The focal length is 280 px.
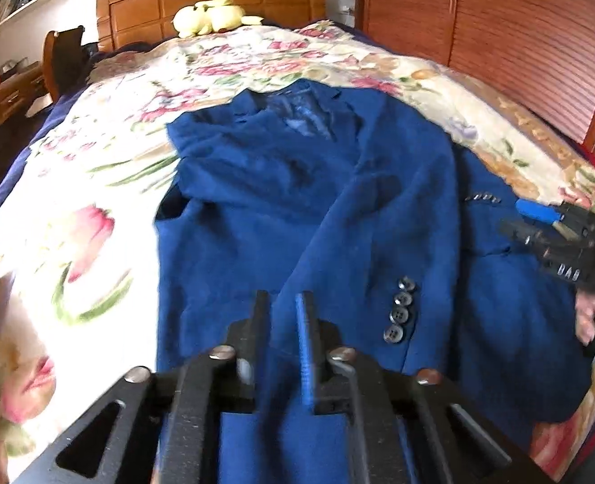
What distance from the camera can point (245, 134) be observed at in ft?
1.089

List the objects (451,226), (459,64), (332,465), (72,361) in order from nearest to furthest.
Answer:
(332,465)
(72,361)
(451,226)
(459,64)

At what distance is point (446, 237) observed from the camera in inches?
8.95

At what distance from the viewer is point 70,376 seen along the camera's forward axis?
0.147m

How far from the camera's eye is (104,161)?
13.90 inches

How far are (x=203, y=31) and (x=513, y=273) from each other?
1462 millimetres

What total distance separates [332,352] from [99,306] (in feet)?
0.715

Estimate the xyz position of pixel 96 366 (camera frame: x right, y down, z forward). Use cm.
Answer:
(-15.5, 10.0, 15.9)

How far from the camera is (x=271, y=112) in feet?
1.331

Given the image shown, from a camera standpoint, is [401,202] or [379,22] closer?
[401,202]

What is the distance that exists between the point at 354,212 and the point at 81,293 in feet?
0.878

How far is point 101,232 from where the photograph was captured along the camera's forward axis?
9.85 inches

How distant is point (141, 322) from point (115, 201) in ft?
0.591

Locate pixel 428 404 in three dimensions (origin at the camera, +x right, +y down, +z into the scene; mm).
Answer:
(33, 41, 56)

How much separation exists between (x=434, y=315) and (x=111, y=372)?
9.55 inches

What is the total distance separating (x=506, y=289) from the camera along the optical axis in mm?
199

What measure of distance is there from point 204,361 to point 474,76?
1110 millimetres

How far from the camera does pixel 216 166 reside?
0.281 meters

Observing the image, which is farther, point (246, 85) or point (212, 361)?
point (246, 85)

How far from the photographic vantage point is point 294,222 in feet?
0.843

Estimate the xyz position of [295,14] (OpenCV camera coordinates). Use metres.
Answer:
(0.006, -1.358, 1.245)

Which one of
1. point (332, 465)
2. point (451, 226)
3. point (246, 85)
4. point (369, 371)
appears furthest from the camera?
point (246, 85)

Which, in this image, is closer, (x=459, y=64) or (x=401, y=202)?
(x=401, y=202)
